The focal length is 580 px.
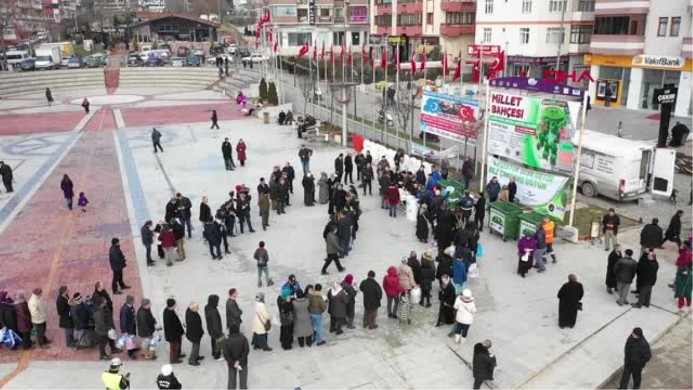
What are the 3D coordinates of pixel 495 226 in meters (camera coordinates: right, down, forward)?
(4.61, 0.96, 18.02)

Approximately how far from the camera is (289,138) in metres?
32.9

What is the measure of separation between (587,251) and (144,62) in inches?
2340

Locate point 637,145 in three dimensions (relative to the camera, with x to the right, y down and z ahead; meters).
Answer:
(10.75, -1.81, 21.52)

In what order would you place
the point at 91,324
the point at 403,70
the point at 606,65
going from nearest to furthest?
the point at 91,324
the point at 606,65
the point at 403,70

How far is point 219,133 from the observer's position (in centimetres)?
3491

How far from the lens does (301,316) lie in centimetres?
1166

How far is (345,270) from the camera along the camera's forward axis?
615 inches

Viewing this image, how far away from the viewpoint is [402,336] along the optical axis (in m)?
12.4

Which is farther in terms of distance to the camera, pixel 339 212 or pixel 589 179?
pixel 589 179

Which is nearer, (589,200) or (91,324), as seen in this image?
(91,324)

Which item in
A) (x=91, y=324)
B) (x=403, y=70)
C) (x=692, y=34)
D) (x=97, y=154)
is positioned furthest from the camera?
(x=403, y=70)

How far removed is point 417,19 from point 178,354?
62692mm

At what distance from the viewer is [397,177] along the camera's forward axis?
69.2 ft

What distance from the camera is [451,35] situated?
63.2m

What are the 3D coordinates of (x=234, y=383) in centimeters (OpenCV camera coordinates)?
(-199, 336, 1039)

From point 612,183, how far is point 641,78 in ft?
79.3

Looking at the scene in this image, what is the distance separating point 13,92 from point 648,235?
54.8 metres

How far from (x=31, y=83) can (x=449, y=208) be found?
52028 mm

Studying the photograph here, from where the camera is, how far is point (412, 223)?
19172 millimetres

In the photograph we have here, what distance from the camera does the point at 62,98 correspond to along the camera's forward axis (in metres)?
51.4

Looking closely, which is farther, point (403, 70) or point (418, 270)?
point (403, 70)

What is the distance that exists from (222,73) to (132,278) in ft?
151
